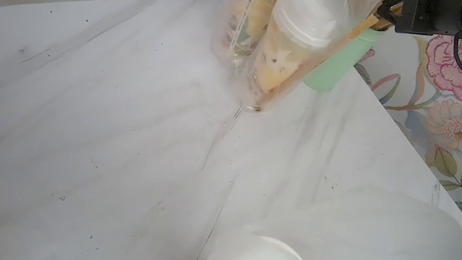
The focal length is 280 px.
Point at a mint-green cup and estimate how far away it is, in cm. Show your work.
Location: (328, 73)
Endpoints: (313, 89), (372, 29)
Apparent size = sqrt((372 - 313)**2 + (89 - 29)**2) = 84 px
Actual size ~ 14.7 cm
Distance = focal length * actual size / apparent size = 280 * 14.7 / 84 = 49.0 cm
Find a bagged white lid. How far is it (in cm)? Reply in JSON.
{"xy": [304, 17], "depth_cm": 31.2}
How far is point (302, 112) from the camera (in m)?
0.515
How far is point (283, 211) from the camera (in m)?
0.408
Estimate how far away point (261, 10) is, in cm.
37.8
